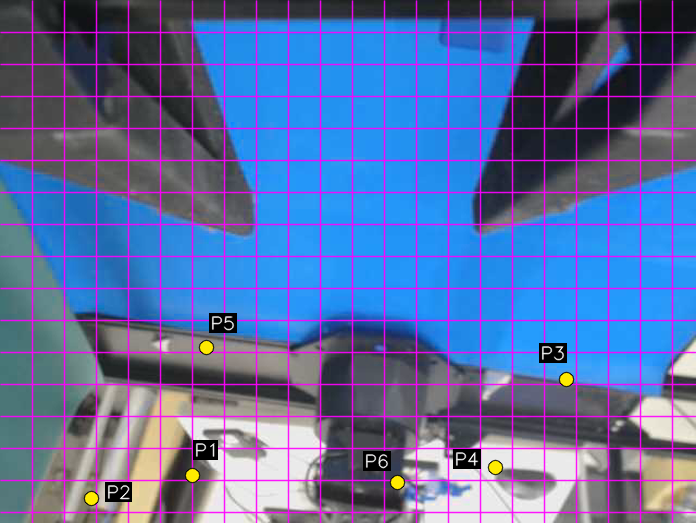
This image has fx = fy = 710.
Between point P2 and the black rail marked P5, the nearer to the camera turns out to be the black rail marked P5.
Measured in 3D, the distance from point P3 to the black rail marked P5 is 42.6 centimeters.
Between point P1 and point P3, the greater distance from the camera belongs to point P1.
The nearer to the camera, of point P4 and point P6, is point P6.
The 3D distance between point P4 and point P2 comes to 226.8 centimeters.
